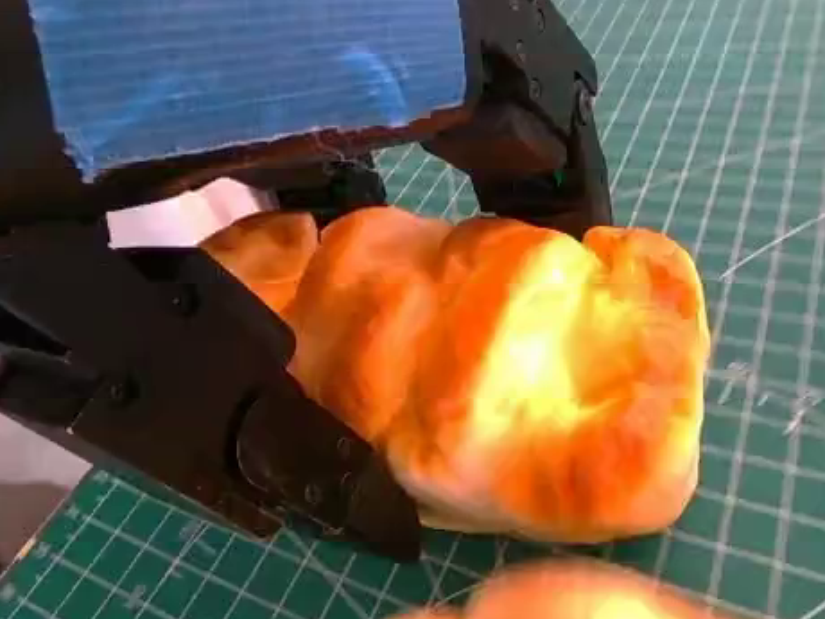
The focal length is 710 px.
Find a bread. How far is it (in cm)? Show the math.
Pixel: (521, 365)
Opposite edges: (471, 530), (498, 219)
Size in pixels = sqrt((498 - 471)^2 + (530 - 219)^2) = 312 px
Actual size ≈ 5.4 cm
Depth = focal length * actual size / size in pixels = 710 * 5.4 / 312 = 12.3 cm
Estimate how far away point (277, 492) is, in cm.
8.6
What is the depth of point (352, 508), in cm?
9.7
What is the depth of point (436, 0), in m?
0.080
